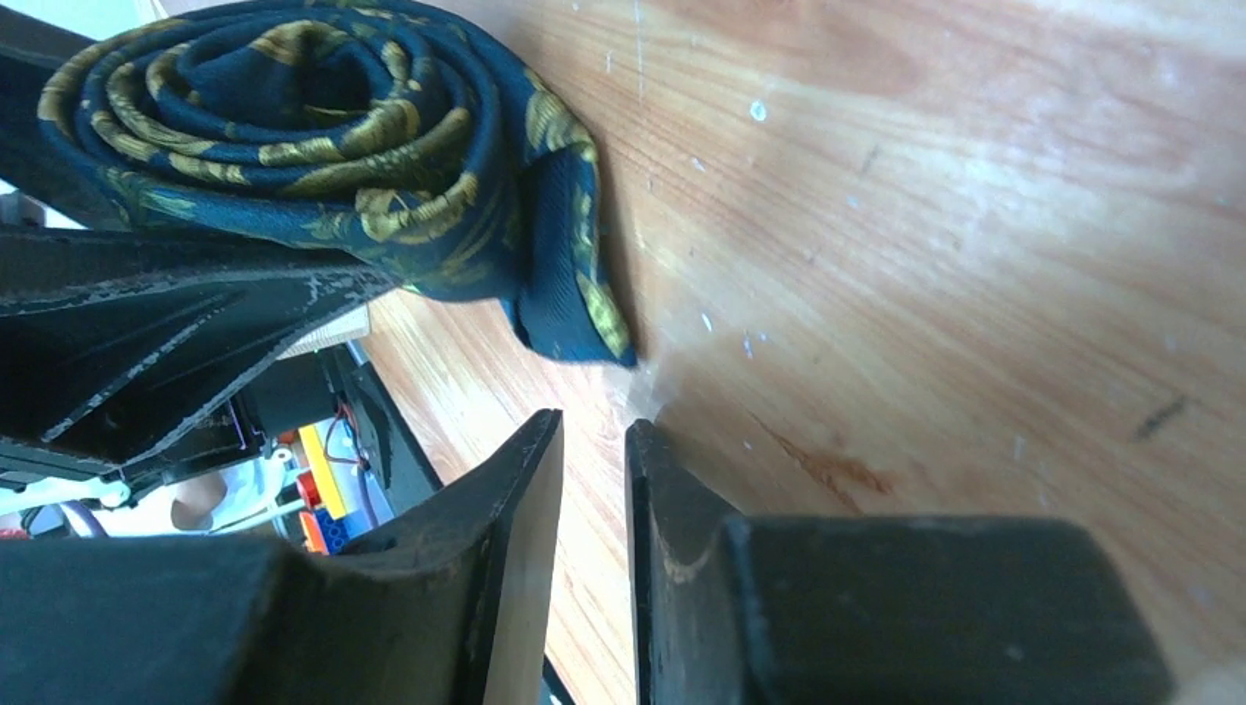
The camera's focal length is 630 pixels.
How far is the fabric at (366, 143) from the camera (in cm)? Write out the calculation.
Actual size ≈ 10.8 cm
Edges: (79, 54), (598, 216)
Apparent size = sqrt((598 - 79)^2 + (216 - 54)^2) = 544 px
Distance = focal length * actual size / apparent size = 630 * 10.8 / 544 = 12.5 cm
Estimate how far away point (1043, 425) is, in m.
0.076
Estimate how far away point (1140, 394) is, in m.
0.067
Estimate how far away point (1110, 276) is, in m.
0.066
